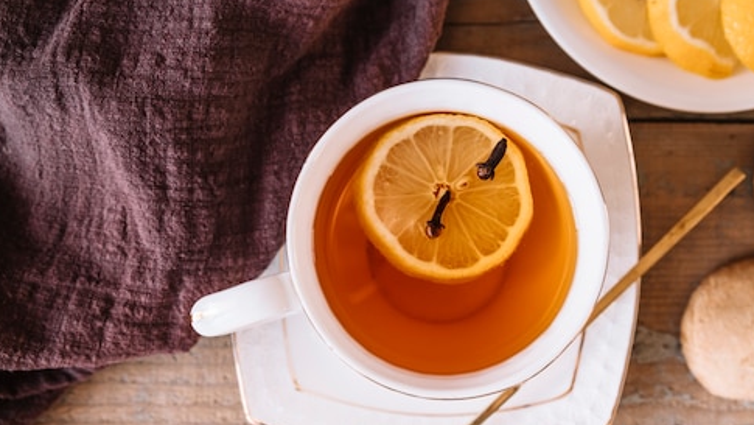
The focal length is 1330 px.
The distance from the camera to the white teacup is 365 millimeters.
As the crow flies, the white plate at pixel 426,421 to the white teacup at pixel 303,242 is 72 millimeters.
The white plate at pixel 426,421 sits 400 millimeters from the camera.
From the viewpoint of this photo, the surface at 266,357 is 398 millimeters away.
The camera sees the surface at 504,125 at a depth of 376 millimeters.
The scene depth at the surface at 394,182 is 379 millimeters.
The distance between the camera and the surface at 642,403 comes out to 430 millimeters.
